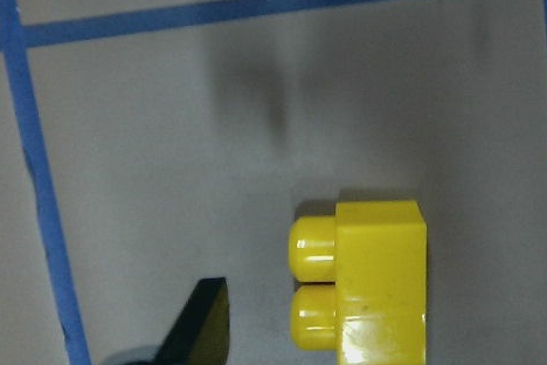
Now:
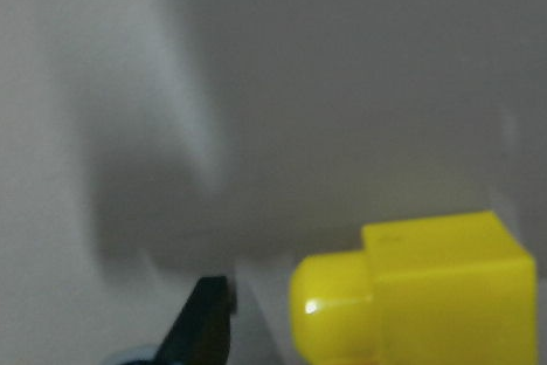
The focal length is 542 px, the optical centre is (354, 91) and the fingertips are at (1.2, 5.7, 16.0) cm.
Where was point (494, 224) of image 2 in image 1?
[413, 206]
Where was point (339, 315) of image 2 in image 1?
[315, 250]
